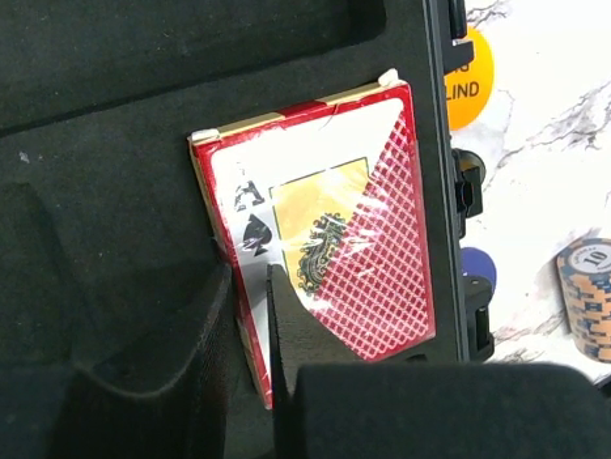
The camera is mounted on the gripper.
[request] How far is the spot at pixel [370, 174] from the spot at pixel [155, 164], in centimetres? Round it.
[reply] Roughly 6 cm in a straight line.
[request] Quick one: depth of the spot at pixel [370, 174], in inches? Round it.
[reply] Looks like 6 in.
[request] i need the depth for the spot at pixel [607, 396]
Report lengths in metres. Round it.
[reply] Looks like 0.39 m.
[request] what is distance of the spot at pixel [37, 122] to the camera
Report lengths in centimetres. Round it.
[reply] Close to 12 cm.
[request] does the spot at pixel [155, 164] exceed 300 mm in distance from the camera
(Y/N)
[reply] N
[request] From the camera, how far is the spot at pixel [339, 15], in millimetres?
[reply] The depth is 154 mm.
